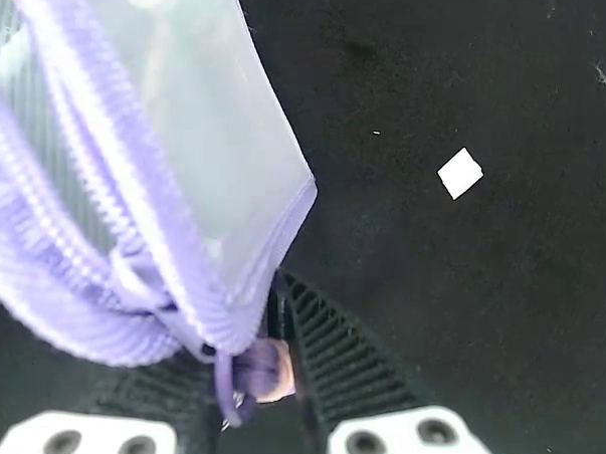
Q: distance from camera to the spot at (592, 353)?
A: approximately 0.308 m
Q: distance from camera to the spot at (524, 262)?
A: approximately 0.295 m
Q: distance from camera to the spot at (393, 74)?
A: approximately 0.267 m
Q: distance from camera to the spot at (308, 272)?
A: approximately 0.281 m
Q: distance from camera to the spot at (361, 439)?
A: approximately 0.074 m
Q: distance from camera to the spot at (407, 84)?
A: approximately 0.269 m
